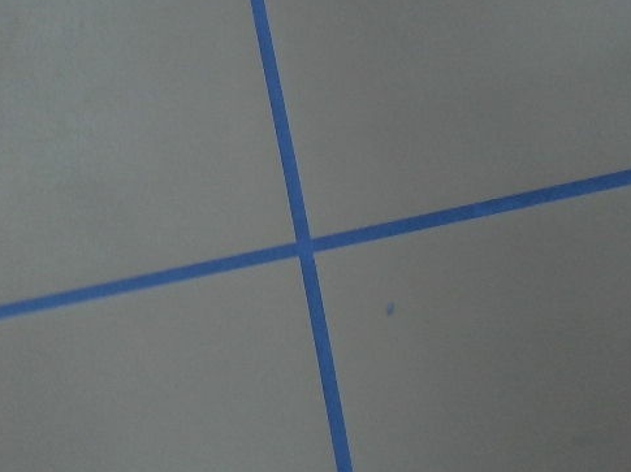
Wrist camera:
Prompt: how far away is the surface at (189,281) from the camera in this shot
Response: 401 mm

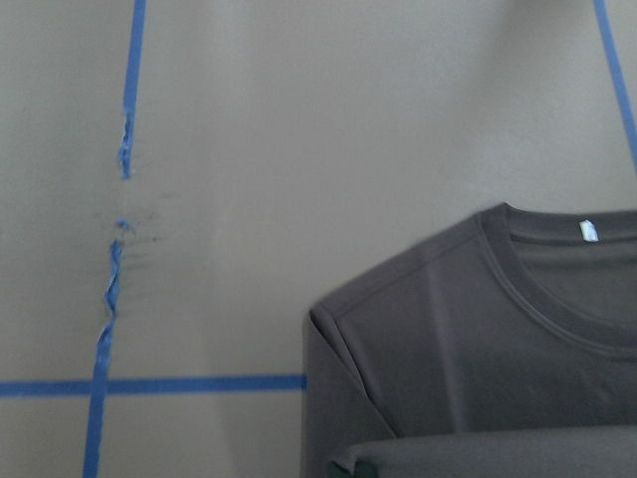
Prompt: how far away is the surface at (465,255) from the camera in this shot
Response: 333 mm

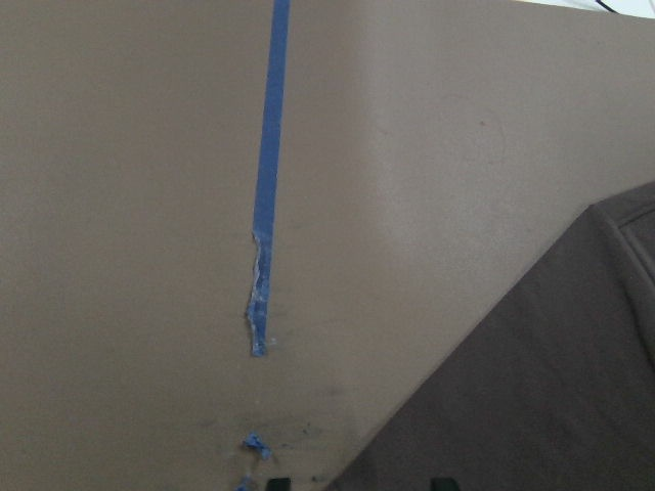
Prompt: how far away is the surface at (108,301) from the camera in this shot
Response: 206 mm

